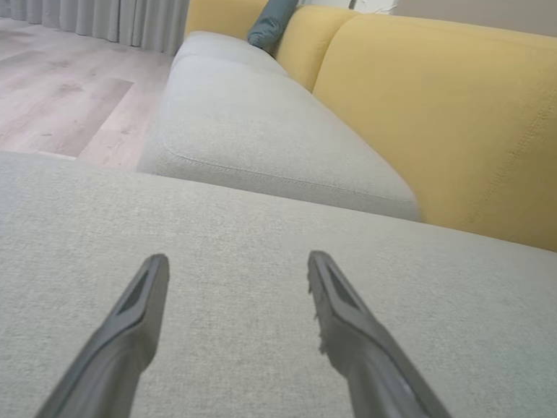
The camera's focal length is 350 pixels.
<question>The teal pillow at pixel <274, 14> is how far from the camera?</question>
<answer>229.0 cm or so.</answer>
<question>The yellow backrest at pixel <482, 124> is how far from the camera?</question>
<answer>71.1 cm or so.</answer>
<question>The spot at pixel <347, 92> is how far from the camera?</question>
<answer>129.5 cm or so.</answer>
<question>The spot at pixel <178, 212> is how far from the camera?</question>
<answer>35.2 cm or so.</answer>
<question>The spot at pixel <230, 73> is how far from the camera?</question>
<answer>120.7 cm or so.</answer>
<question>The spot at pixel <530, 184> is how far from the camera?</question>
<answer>67.3 cm or so.</answer>
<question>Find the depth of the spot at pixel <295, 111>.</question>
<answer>Its depth is about 96.0 cm.</answer>
